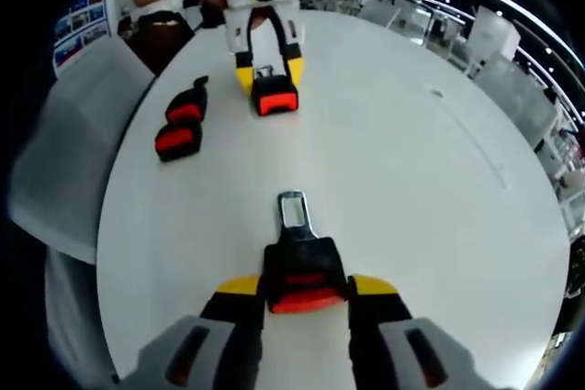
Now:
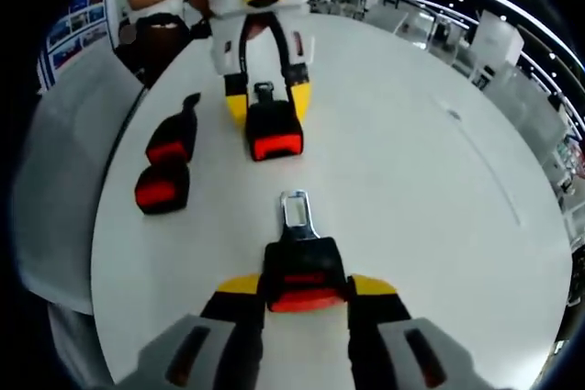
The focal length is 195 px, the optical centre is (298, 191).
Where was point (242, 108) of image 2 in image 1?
[249, 78]
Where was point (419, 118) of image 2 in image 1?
[402, 95]
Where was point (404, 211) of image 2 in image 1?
[384, 158]
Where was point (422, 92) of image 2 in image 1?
[409, 76]
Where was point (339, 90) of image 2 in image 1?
[330, 72]
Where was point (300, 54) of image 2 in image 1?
[294, 36]
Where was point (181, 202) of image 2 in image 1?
[196, 147]
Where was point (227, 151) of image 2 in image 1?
[234, 115]
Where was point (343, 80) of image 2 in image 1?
[334, 65]
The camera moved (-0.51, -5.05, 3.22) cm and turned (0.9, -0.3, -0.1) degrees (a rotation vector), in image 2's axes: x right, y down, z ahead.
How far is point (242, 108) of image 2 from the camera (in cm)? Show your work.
Match in image 1: (249, 78)
Lens distortion: too large to triangulate
Depth by eye ≈ 17.4 cm
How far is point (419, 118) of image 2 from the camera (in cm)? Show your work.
Match in image 1: (402, 95)
Lens distortion: too large to triangulate
Depth by eye ≈ 24.9 cm
